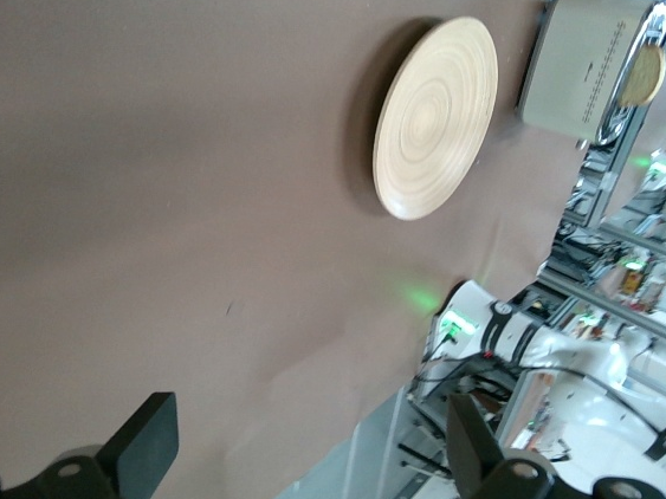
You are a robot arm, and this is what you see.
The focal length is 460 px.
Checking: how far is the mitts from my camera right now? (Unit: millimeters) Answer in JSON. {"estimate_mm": null}
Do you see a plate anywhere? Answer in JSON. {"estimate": true}
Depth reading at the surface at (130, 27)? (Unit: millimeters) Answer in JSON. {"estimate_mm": 365}
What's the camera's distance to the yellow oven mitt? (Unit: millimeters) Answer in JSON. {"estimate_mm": null}
